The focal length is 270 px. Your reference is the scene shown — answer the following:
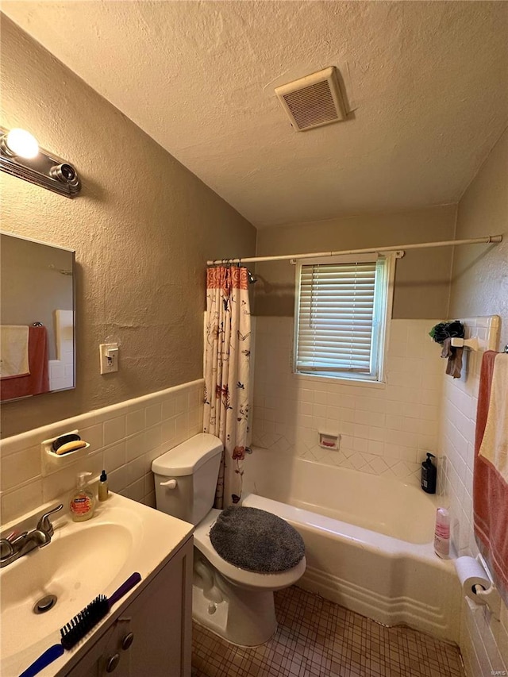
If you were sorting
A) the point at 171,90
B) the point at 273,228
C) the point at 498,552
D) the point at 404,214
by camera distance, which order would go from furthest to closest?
the point at 273,228 > the point at 404,214 > the point at 171,90 > the point at 498,552

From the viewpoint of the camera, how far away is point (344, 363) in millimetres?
2188

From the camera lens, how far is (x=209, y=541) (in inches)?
52.8

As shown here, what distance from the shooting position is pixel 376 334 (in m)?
2.09

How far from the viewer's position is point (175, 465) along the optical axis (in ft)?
4.37

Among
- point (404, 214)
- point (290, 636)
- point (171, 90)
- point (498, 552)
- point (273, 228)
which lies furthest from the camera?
point (273, 228)

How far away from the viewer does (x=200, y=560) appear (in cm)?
148

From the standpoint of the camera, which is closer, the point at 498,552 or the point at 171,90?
the point at 498,552

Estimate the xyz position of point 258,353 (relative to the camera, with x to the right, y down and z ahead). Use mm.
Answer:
(39, 135, 2443)

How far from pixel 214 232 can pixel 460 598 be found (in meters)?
2.35

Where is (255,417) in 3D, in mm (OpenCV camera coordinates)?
(18, 706, 2455)

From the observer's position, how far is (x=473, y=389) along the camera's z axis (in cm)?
127

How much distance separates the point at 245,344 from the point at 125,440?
804mm

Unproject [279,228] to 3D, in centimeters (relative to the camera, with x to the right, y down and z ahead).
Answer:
(22, -93, 233)

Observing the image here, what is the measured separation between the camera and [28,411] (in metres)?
0.88

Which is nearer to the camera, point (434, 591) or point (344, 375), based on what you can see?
point (434, 591)

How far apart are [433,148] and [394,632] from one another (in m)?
2.37

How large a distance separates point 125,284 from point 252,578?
4.54 feet

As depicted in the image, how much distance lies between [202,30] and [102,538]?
1.64m

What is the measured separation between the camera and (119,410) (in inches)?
46.2

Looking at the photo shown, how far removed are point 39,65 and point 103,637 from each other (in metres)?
1.60

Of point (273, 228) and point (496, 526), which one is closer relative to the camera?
point (496, 526)

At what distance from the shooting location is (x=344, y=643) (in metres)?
1.31
